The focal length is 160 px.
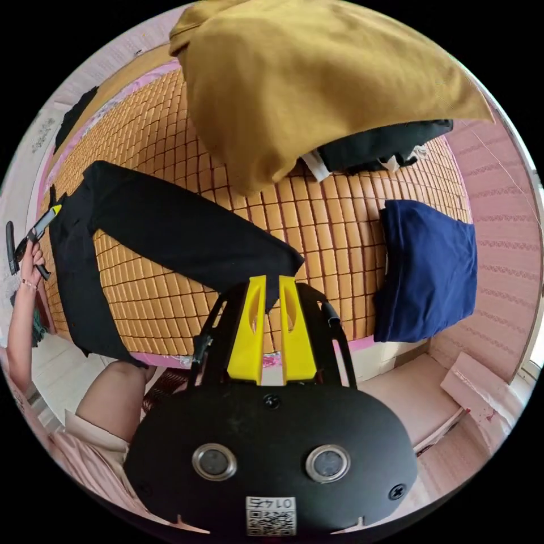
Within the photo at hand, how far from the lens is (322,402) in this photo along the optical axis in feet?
0.139

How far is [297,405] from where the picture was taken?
0.139 ft

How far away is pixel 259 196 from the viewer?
236 millimetres

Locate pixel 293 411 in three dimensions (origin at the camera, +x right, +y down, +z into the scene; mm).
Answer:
(8, 44, 41)

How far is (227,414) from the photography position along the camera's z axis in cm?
3.9

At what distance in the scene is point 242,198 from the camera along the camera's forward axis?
235mm

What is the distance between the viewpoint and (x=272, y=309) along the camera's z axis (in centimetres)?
26.5

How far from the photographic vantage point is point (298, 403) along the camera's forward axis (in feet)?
0.141

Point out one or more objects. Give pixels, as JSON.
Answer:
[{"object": "mustard garment", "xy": [317, 85]}, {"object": "folded navy garment", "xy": [430, 272]}]

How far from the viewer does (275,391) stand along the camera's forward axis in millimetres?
47

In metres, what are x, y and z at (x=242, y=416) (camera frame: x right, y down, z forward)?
(-0.009, 0.045, 0.039)
